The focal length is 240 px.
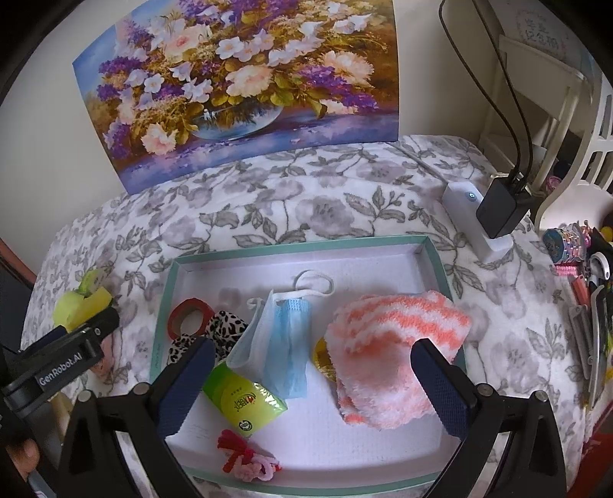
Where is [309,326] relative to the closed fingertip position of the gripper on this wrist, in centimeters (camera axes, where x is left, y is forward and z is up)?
(0.2, 8.2, -1.5)

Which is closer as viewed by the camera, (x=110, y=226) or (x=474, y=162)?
(x=474, y=162)

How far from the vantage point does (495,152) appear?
353mm

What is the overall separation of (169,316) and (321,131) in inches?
14.34

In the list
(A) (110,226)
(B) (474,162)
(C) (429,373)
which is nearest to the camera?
(C) (429,373)

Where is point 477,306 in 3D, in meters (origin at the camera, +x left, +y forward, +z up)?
(-0.181, 0.208, -0.040)

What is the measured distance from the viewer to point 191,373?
8.3 cm

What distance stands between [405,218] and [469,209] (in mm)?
89

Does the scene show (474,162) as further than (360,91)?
Yes

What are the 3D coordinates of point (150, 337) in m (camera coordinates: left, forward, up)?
(0.199, 0.234, -0.084)

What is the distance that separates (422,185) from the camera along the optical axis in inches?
11.86

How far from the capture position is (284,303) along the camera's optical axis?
20.5 centimetres

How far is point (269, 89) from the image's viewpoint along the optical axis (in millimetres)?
292

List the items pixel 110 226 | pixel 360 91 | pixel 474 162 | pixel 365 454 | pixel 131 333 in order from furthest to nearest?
pixel 110 226 → pixel 474 162 → pixel 360 91 → pixel 131 333 → pixel 365 454

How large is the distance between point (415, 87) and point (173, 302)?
54.0 centimetres

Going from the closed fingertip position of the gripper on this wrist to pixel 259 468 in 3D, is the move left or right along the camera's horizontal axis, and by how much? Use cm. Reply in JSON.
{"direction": "left", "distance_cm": 4.3}

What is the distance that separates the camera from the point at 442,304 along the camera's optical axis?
14.1 centimetres

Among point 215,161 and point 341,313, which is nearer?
point 341,313

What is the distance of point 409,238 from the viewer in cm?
23.1

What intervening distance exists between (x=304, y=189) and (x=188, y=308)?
0.217 meters

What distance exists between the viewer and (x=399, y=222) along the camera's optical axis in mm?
275

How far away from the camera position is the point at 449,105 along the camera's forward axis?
0.341m

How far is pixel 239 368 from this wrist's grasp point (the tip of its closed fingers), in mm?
59

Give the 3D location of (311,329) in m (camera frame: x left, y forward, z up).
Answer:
(-0.001, 0.217, -0.056)

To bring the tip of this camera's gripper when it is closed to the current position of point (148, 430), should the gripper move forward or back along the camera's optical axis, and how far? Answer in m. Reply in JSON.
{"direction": "back", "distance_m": 0.085}

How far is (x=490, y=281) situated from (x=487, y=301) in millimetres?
27

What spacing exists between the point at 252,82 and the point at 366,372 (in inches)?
16.15
